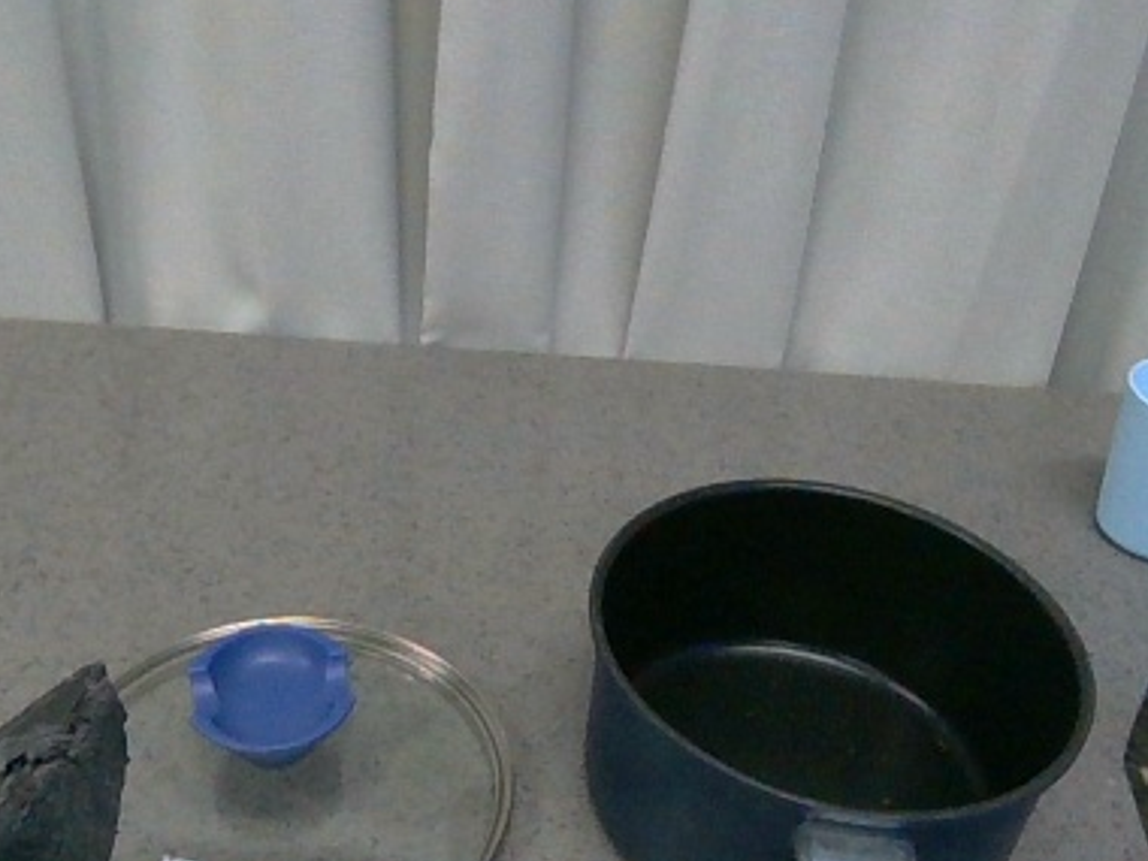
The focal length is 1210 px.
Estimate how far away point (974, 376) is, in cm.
74.8
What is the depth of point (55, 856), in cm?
8.6
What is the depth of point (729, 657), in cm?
50.8
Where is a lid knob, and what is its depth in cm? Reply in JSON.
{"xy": [270, 684], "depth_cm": 41.9}
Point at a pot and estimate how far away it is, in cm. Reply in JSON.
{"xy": [841, 705], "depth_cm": 48.9}
